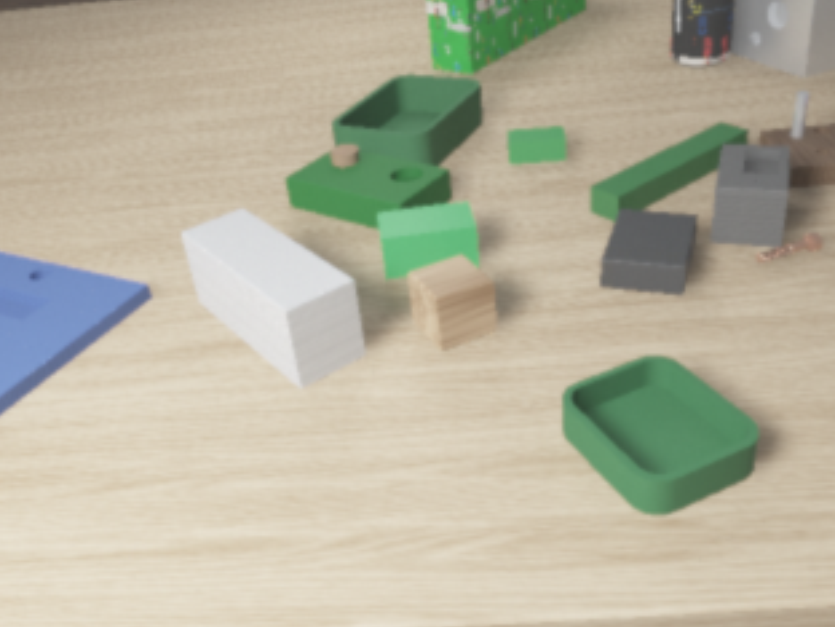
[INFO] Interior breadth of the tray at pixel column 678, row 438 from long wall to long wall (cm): 5.7 cm
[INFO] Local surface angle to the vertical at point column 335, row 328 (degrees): 0°
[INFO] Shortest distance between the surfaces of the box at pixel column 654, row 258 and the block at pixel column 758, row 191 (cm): 0.9 cm
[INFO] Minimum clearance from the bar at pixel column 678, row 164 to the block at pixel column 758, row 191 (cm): 2.5 cm
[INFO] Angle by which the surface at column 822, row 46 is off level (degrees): 90°
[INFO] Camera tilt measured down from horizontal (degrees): 33°
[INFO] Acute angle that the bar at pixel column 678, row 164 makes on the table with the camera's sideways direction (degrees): 39°
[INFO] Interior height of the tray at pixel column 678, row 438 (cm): 1.6 cm
